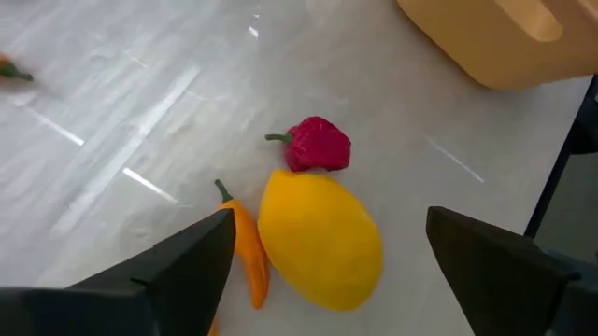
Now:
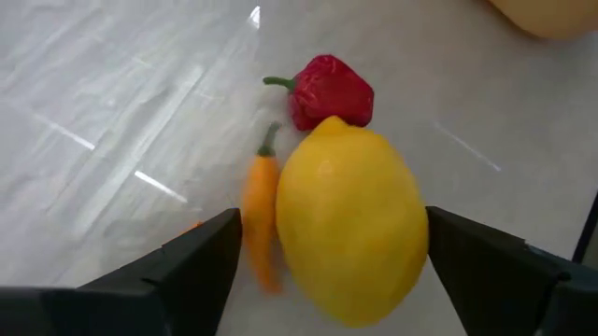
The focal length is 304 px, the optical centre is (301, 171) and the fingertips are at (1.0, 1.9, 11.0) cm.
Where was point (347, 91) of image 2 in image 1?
[330, 145]
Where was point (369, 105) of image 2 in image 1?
[347, 152]
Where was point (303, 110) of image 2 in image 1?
[296, 161]
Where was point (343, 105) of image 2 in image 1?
[327, 156]
